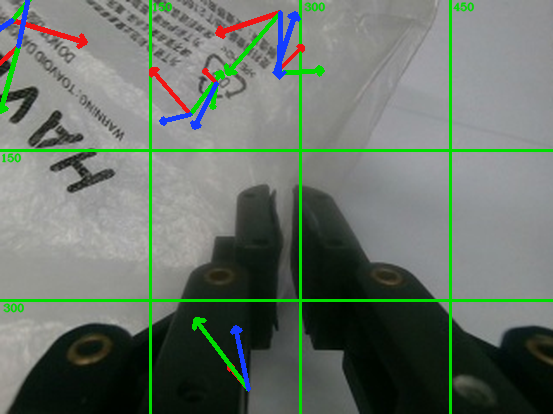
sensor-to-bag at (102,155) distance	13.2 cm
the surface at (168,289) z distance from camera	11.1 cm
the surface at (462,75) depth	24.5 cm
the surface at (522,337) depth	6.3 cm
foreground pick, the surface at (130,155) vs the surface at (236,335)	The surface at (236,335)
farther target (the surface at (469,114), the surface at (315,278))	The surface at (469,114)
